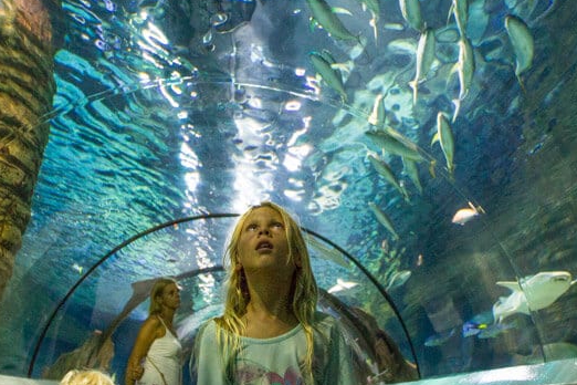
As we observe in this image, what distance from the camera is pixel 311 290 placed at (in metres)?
2.14

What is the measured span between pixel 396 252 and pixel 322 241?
1470 mm

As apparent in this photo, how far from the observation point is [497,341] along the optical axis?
6.39m

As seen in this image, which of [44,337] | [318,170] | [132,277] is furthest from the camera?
[132,277]

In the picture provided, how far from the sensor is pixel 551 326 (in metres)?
5.58

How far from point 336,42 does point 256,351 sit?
158 inches

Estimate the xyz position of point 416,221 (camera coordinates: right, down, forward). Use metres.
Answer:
(1.59, 0.37, 7.41)

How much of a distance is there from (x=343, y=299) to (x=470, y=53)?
21.5ft

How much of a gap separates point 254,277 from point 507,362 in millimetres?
5027

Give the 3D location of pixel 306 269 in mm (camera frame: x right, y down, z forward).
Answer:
(66, 278, 2143)

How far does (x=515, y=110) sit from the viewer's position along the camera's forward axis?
524 centimetres

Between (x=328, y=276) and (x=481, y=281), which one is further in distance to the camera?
(x=328, y=276)

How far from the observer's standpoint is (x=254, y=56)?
19.0 feet

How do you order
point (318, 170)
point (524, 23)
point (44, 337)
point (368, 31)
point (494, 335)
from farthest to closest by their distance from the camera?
point (44, 337), point (318, 170), point (494, 335), point (368, 31), point (524, 23)

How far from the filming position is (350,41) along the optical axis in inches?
212

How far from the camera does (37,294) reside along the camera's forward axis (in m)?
8.53

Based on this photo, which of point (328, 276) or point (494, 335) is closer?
point (494, 335)

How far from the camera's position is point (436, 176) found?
6482 millimetres

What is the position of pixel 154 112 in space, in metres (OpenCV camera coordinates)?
(-1.53, -0.91, 6.85)

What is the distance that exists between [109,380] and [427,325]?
5638mm

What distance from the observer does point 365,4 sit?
4841 millimetres

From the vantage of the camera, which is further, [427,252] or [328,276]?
[328,276]

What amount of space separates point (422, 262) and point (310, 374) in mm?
6116
